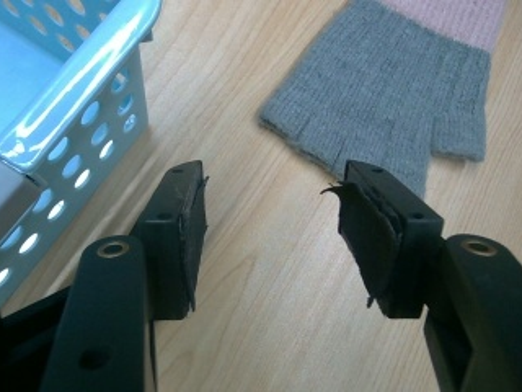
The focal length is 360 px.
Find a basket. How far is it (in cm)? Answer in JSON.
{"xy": [22, 67], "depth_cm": 16.7}
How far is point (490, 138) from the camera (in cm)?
20.2
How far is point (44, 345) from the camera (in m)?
0.064
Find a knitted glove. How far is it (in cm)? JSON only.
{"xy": [377, 102], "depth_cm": 19.2}
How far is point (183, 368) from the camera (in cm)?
14.5
